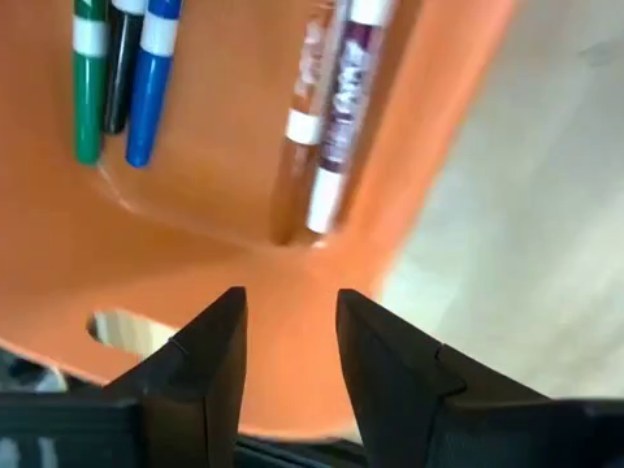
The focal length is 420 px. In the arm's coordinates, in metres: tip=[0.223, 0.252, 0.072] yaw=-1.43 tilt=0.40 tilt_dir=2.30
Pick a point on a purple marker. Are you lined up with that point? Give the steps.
Purple marker: at (359, 57)
Spot straight below the gripper: (340, 208)
Gap right in the picture ≈ 0.001 m
Gap up in the picture ≈ 0.053 m
Picture right, in the arm's axes = (cos(yaw), sin(yaw)) = (cos(-1.43), sin(-1.43)) = (0.140, -0.990)
Picture up, in the arm's axes = (-sin(yaw), cos(yaw)) = (0.990, 0.140)
Move = gap right × picture right + gap up × picture up = 0.001 × (0.140, -0.990) + 0.053 × (0.990, 0.140) = (0.053, 0.006) m
New position = tip + move = (0.223, 0.252) + (0.053, 0.006) = (0.276, 0.258) m
Length of the move = √(0.053² + 0.006²) = 0.053 m
Lined up (within 0.02 m)? 0.053 ≥ 0.02, so no
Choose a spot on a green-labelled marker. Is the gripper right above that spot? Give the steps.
Green-labelled marker: at (82, 47)
Spot straight below the gripper: (340, 208)
Gap right in the picture ≈ -0.089 m
Gap up in the picture ≈ 0.054 m
Picture right, in the arm's axes = (cos(yaw), sin(yaw)) = (cos(-1.43), sin(-1.43)) = (0.140, -0.990)
Picture up, in the arm's axes = (-sin(yaw), cos(yaw)) = (0.990, 0.140)
Move = gap right × picture right + gap up × picture up = -0.089 × (0.140, -0.990) + 0.054 × (0.990, 0.140) = (0.041, 0.096) m
New position = tip + move = (0.223, 0.252) + (0.041, 0.096) = (0.264, 0.348) m
Length of the move = √(0.041² + 0.096²) = 0.104 m
Lined up (within 0.02 m)? 0.104 ≥ 0.02, so no
